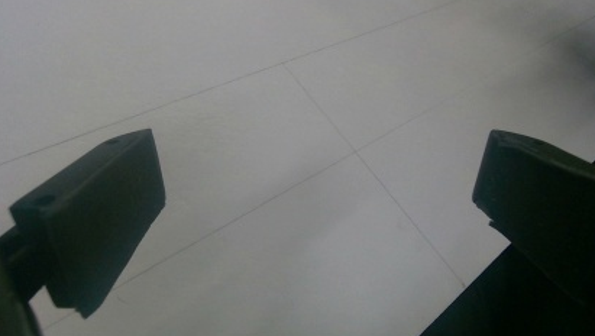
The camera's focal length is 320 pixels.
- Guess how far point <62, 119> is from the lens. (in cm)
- Approximately 19.2cm.
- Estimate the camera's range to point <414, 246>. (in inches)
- Maybe 7.7in.
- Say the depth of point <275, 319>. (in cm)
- That's 16.1cm.
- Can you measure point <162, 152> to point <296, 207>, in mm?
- I'd say 88mm.
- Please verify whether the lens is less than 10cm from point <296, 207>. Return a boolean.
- false
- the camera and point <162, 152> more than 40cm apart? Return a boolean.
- false
